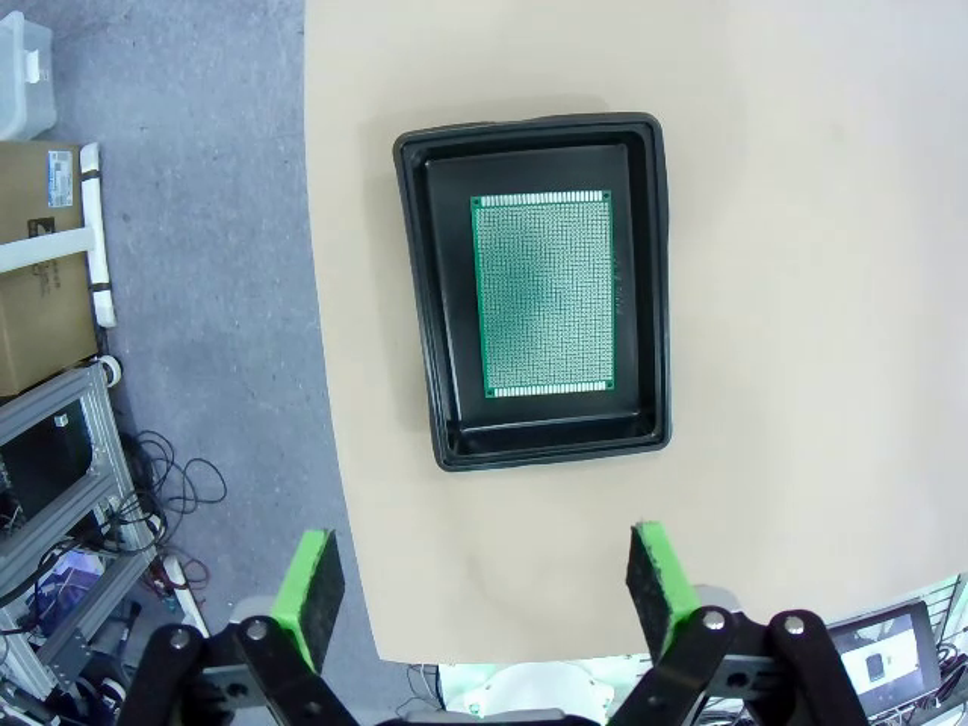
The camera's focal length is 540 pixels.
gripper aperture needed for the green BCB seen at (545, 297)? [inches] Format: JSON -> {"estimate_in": 3.2}
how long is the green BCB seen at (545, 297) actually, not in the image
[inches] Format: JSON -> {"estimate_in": 4.7}
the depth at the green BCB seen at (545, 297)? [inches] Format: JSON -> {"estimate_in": 12.3}
